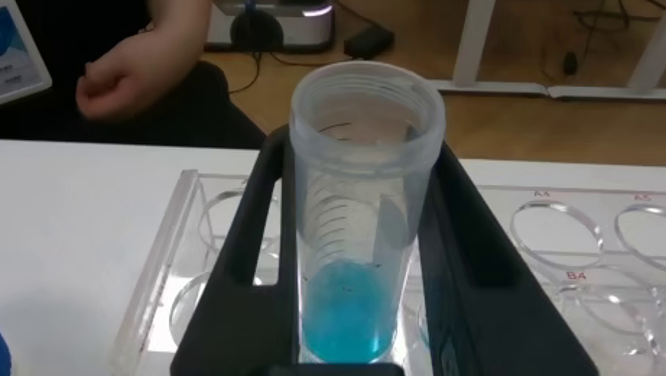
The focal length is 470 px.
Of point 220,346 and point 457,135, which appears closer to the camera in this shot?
point 220,346

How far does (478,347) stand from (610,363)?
149 millimetres

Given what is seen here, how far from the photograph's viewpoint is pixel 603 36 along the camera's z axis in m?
1.98

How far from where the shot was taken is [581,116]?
1.56m

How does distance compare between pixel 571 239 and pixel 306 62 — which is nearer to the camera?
pixel 571 239

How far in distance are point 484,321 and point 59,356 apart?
0.19m

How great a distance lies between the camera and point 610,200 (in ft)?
0.59

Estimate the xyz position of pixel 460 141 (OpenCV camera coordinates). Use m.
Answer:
(0.388, -0.145, 1.443)

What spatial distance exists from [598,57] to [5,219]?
2.09 meters

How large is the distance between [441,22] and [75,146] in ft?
6.55

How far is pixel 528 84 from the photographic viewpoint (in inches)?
64.58

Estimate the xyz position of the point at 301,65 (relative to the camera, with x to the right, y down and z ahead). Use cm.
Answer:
(-12.1, -46.3, 174.1)

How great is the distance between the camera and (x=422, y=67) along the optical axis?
5.769ft

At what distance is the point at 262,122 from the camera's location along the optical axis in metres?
1.48

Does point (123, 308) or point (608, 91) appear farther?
point (608, 91)

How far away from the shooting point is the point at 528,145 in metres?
1.43

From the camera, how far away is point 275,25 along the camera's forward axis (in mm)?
1717

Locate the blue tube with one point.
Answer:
(361, 214)
